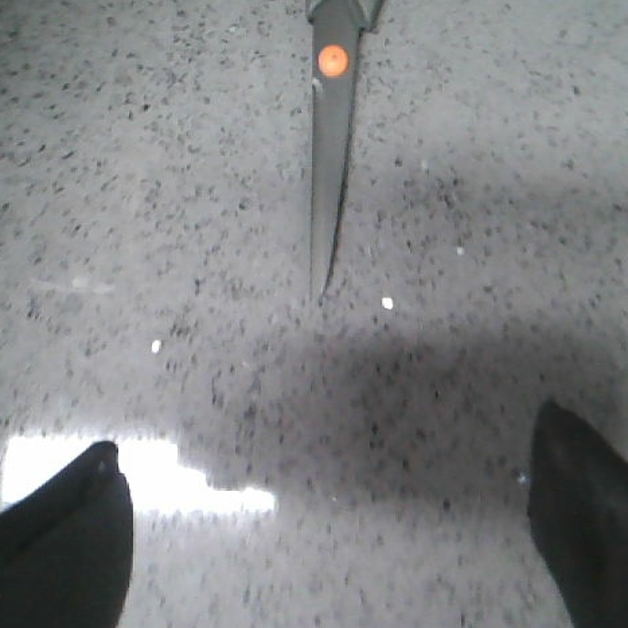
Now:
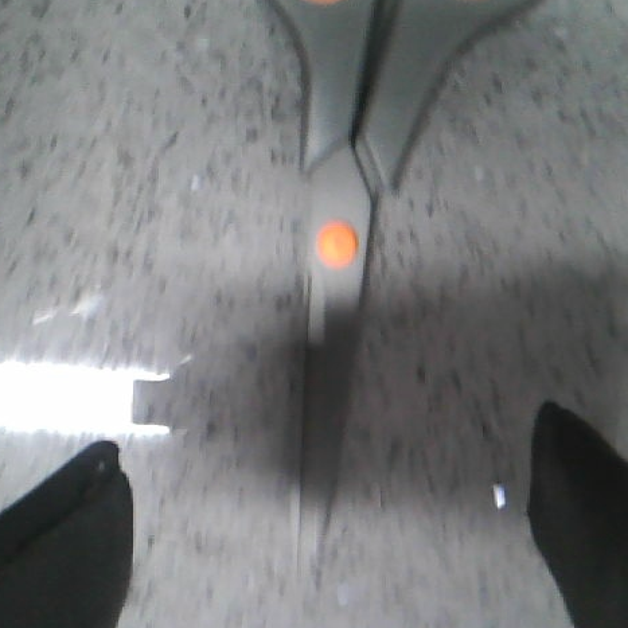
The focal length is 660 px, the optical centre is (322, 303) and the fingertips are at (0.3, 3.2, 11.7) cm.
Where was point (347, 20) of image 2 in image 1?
out of view
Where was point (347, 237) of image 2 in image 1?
[340, 55]
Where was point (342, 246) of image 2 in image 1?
[337, 61]
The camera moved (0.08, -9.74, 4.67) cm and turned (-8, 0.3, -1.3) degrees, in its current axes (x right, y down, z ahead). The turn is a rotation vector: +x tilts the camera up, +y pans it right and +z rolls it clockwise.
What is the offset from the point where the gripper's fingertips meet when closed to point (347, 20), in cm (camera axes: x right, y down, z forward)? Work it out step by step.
Match in image 1: out of view, so can't triangulate
Depth by eye ≈ 15.7 cm
Right of the camera = (x − centre x) × depth / focal length = (347 − 322) × 15.7 / 660 = 0.6 cm
Down from the camera = (y − centre y) × depth / focal length = (20 − 303) × 15.7 / 660 = -6.7 cm
From the fingertips = (right, down, depth) − fingertips = (0.6, -6.7, 15.7) − (0.3, 3.2, 11.7) = (0.3, -9.9, 4.0) cm
Is that point where the fingertips would close? no
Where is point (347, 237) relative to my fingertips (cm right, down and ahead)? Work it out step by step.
Match in image 1: (340, 55)
Lens distortion: small
With the camera's turn undone = (340, 55) rotated by (8, -0.3, 1.3) degrees = (345, -56)
Disparity in y = -56 − 237 = -293 px
Pixels from centre = -56 − 303 = -359 px
Depth = (focal length × move down − pixels from centre × move ahead) / disparity = (660 × (-9.74) − (-359) × 4.67) / (-293) = (-6428.4 − (-1676.53)) / (-293) = -4751.87 / (-293) = 16.2 cm
Right of the camera = (x − centre x) × depth / focal length = (347 − 322) × 16.2 / 660 = 0.6 cm
Down from the camera = (y − centre y) × depth / focal length = (237 − 303) × 16.2 / 660 = -1.6 cm
From the fingertips = (right, down, depth) − fingertips = (0.6, -1.6, 16.2) − (0.3, 3.2, 11.7) = (0.3, -4.8, 4.5) cm
Is that point where the fingertips would close? no
